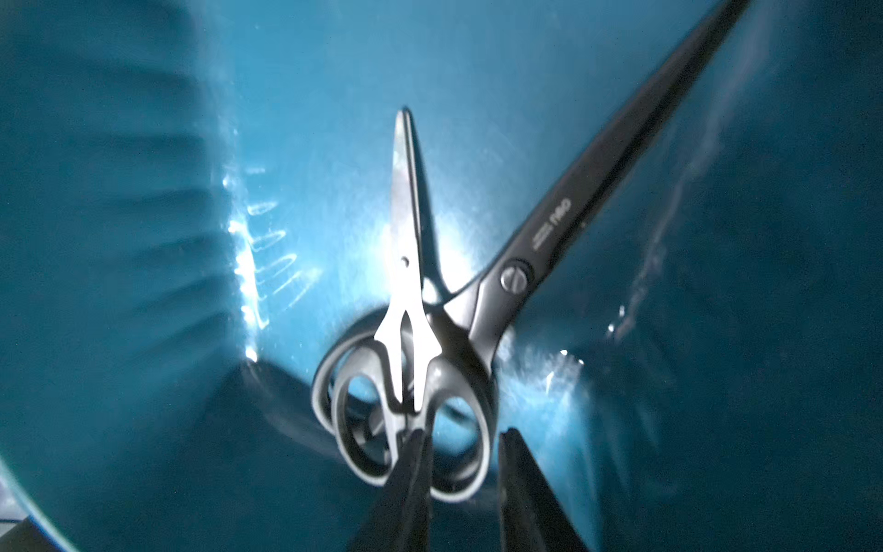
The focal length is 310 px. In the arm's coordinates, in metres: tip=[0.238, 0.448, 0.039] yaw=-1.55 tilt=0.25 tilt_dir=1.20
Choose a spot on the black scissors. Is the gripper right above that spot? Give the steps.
Black scissors: at (449, 343)
Going straight down, the gripper lands at: (460, 402)
Gap right in the picture: about -0.004 m
Gap up in the picture: about 0.024 m
Picture right, in the arm's axes = (cos(yaw), sin(yaw)) = (cos(-1.55), sin(-1.55)) = (0.021, -1.000)
Picture up, in the arm's axes = (-sin(yaw), cos(yaw)) = (1.000, 0.021)
Move = gap right * picture right + gap up * picture up = -0.004 * (0.021, -1.000) + 0.024 * (1.000, 0.021) = (0.024, 0.005) m
New position = tip + move = (0.238, 0.448) + (0.024, 0.005) = (0.262, 0.453) m
Length of the move = sqrt(0.024^2 + 0.005^2) = 0.025 m
Lined up (within 0.02 m)? 0.025 >= 0.02, so no
